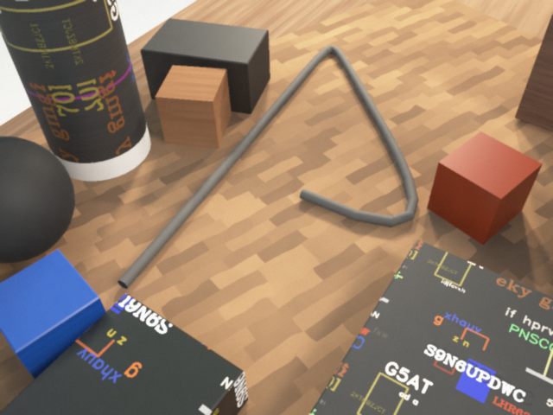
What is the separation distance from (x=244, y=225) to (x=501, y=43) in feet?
0.943

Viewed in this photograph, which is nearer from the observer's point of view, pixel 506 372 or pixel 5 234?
pixel 506 372

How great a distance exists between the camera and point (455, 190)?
291 mm

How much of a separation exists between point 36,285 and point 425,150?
0.246 m

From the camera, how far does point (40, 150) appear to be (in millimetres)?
275

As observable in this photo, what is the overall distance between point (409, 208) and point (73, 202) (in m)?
0.187

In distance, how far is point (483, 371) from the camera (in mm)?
222

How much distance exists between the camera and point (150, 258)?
29.0 centimetres

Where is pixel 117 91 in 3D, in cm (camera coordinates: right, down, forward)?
(-9.2, -6.7, 30.8)

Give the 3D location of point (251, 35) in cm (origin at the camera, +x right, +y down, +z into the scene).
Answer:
(-1.8, -12.2, 38.0)

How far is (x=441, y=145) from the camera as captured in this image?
1.166 ft

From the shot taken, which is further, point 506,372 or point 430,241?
point 430,241

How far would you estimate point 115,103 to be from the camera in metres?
0.311

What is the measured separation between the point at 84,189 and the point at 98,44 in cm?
9.4

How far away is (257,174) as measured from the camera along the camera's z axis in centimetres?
34.0

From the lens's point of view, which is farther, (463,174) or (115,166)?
(115,166)

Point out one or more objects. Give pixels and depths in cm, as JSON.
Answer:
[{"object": "box", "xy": [212, 53], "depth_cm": 36.5}]

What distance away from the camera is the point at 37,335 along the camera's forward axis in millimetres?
218
